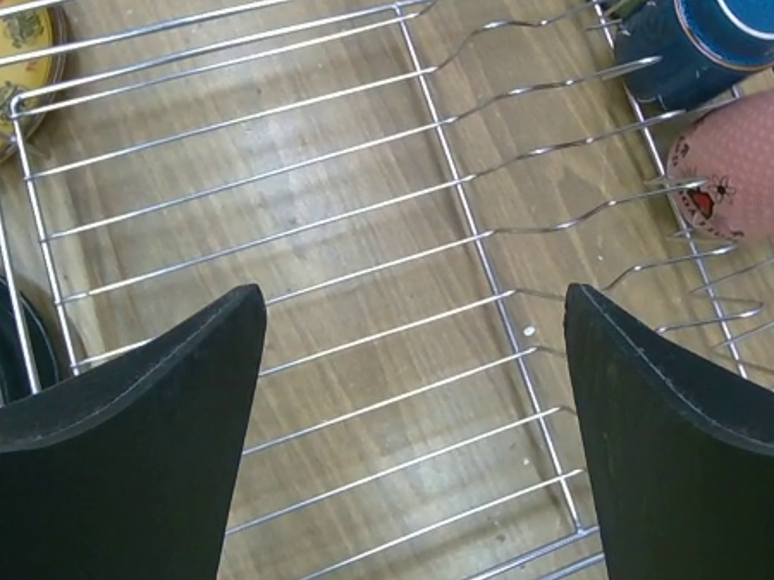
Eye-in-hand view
Suppose the picture is rotated 270 degrees clockwise. Is the blue cup then in the bottom or top half?
[A] top
[B] bottom
-> [A]
Going by the picture, should the blue cup be shifted left or right to make it less off-centre?
[A] right
[B] left
-> [B]
